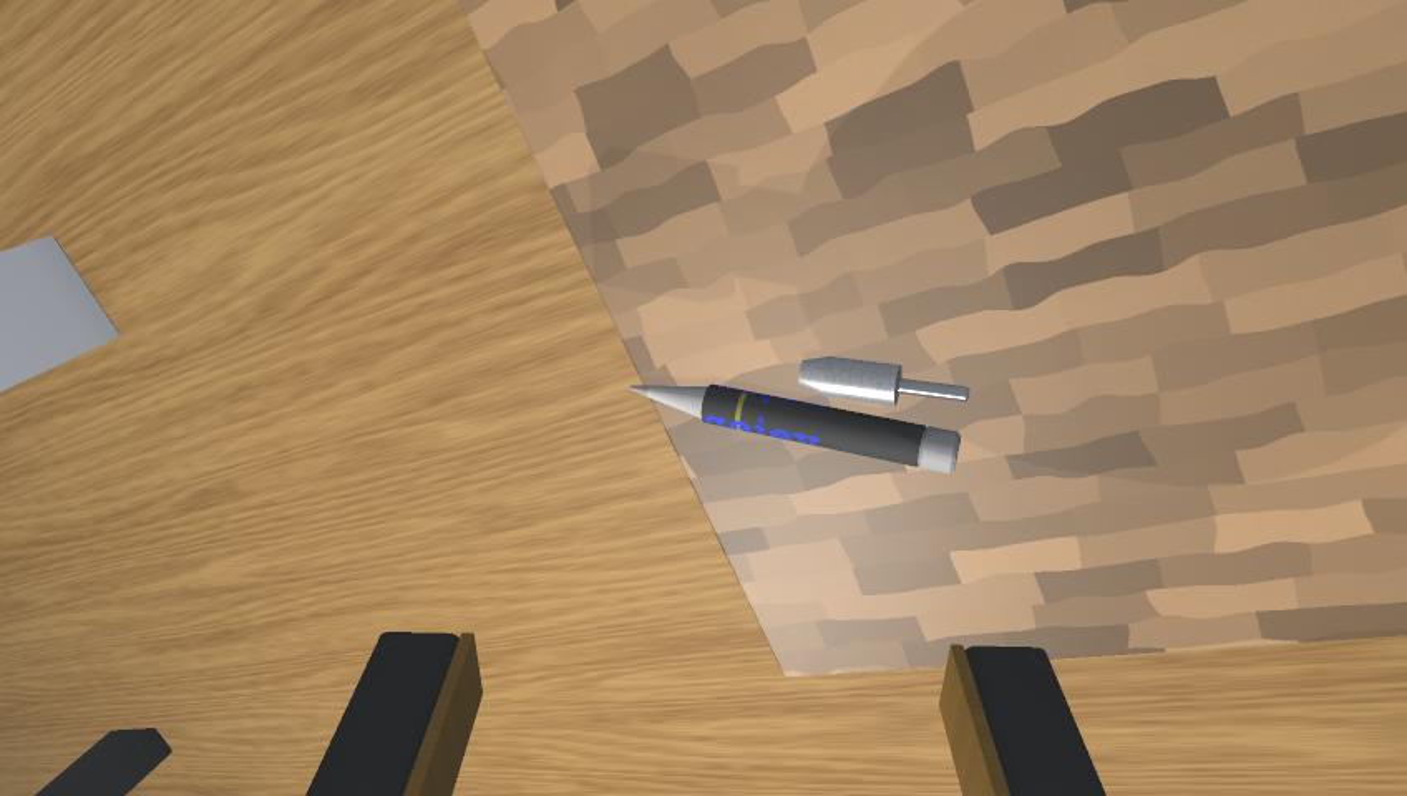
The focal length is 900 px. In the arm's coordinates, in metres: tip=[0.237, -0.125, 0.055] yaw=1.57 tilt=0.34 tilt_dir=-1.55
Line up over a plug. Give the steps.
Plug: at (870, 382)
Spot straight below the gripper: (878, 333)
Error right in the image ≈ 0.001 m
Error up in the image ≈ -0.010 m
Image right, in the arm's axes = (cos(yaw), sin(yaw)) = (cos(1.57), sin(1.57)) = (0.001, 1.000)
Image up, in the arm's axes = (-sin(yaw), cos(yaw)) = (-1.000, 0.001)
Move = error right * image right + error up * image up = 0.001 * (0.001, 1.000) + (-0.010) * (-1.000, 0.001) = (0.010, 0.001) m
Target = tip + move = (0.237, -0.125) + (0.010, 0.001) = (0.247, -0.124) m
Distance to move = sqrt(0.010^2 + 0.001^2) = 0.010 m
Already lined up (within 0.02 m)? 0.010 < 0.02, so yes
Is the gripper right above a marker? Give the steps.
Marker: at (815, 425)
Spot straight below the gripper: (878, 333)
Error right in the image ≈ -0.012 m
Error up in the image ≈ -0.026 m
Image right, in the arm's axes = (cos(yaw), sin(yaw)) = (cos(1.57), sin(1.57)) = (0.001, 1.000)
Image up, in the arm's axes = (-sin(yaw), cos(yaw)) = (-1.000, 0.001)
Move = error right * image right + error up * image up = -0.012 * (0.001, 1.000) + (-0.026) * (-1.000, 0.001) = (0.026, -0.012) m
Target = tip + move = (0.237, -0.125) + (0.026, -0.012) = (0.263, -0.137) m
Distance to move = sqrt(0.026^2 + (-0.012)^2) = 0.029 m
Lined up (within 0.02 m)? 0.029 >= 0.02, so no
